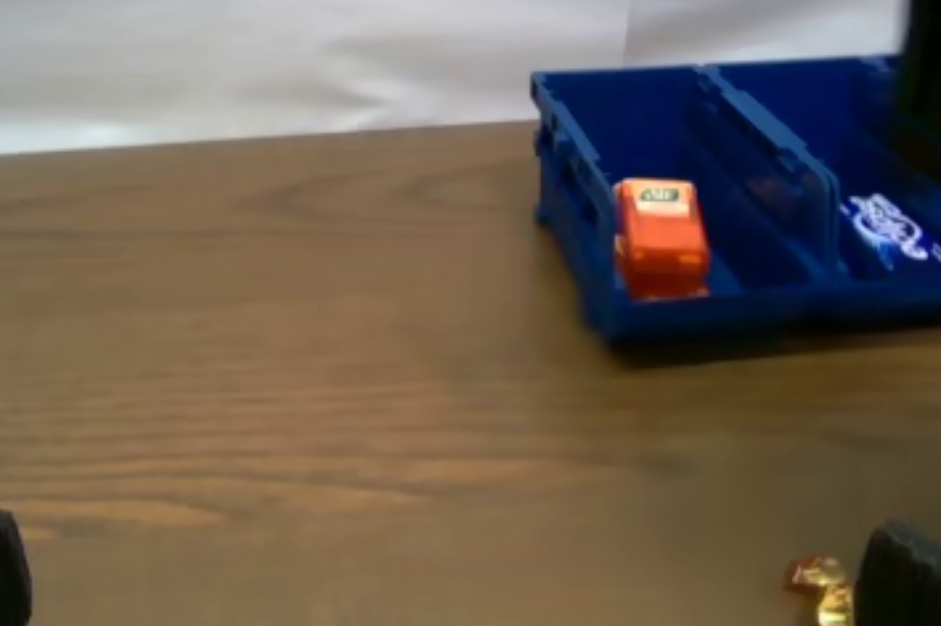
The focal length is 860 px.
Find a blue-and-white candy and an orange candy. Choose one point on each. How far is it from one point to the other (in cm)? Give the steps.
Blue-and-white candy: at (894, 226), depth: about 44.1 cm
Orange candy: at (656, 234), depth: about 40.8 cm
Offset across the image: about 13.3 cm
Depth offset = 44.1 - 40.8 = 3.3 cm
Distance = sqrt(offset across the image^2 + depth offset^2) = sqrt(13.3^2 + 3.3^2) = 13.7 cm
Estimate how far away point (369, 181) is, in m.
0.563
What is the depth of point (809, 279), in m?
0.378
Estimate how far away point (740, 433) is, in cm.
35.5
